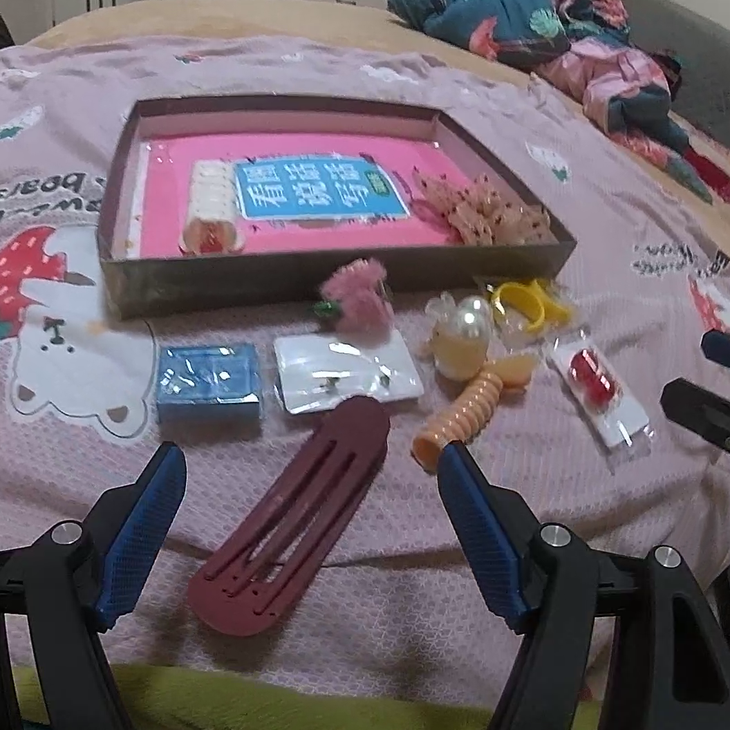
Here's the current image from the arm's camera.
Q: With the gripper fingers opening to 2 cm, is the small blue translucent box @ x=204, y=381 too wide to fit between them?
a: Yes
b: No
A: a
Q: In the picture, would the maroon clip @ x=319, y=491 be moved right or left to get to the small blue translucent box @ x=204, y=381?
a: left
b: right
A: a
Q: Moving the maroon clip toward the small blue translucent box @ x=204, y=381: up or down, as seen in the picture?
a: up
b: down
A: a
